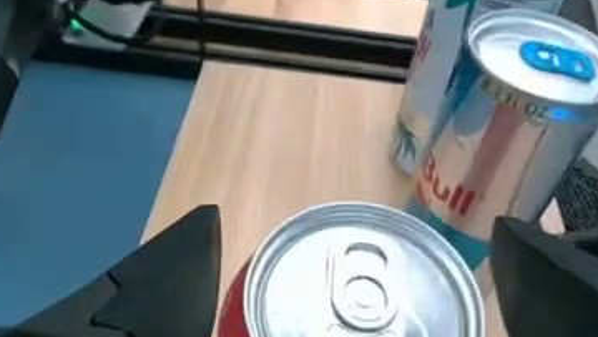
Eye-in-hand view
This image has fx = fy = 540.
What's the camera's distance to the spot at pixel <77, 258>? No need to be exact. Answer in a sentence.
Answer:
The picture puts the spot at pixel <77, 258> at a depth of 31 centimetres.
Depth to the spot at pixel <5, 226>, please. No need to be exact. Answer in a sentence.
Answer:
The camera sees the spot at pixel <5, 226> at a depth of 32 centimetres.
Which object has the greater depth, the spot at pixel <389, 269> or the spot at pixel <542, 130>? Answer in a sentence.
Answer:
Between the spot at pixel <389, 269> and the spot at pixel <542, 130>, the one lying at greater depth is the spot at pixel <542, 130>.
Depth of the spot at pixel <180, 236> from the viewer? No need to be exact. Answer in a sentence.
Answer:
Seen from the camera, the spot at pixel <180, 236> lies at a depth of 9 centimetres.
Checking: how far is the spot at pixel <367, 146> from my camera right now? No need to be exact. Answer in a sentence.
Answer:
Measured from the camera, the spot at pixel <367, 146> is 33 centimetres away.
What's the spatial distance between the spot at pixel <156, 299> and the spot at pixel <367, 146>? No need to be exact. Answer in a sentence.
Answer:
The actual distance between the spot at pixel <156, 299> and the spot at pixel <367, 146> is close to 27 centimetres.
Find the distance between the spot at pixel <156, 299> and the camera. No need to be exact. Answer in a sentence.
Answer:
The spot at pixel <156, 299> is at a depth of 7 centimetres.
